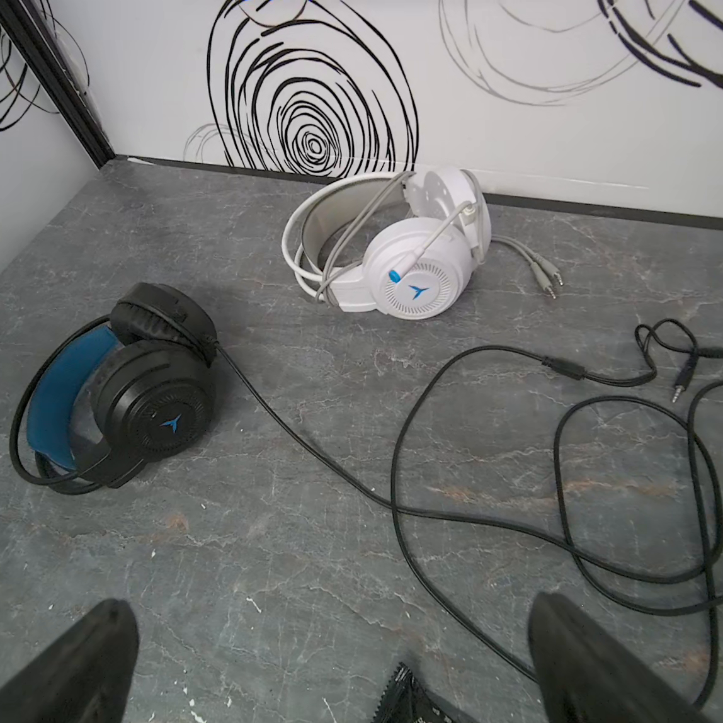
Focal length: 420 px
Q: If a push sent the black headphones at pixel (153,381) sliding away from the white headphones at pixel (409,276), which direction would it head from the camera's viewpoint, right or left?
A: left
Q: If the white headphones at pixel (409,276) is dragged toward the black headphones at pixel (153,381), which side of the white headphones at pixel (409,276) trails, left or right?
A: right
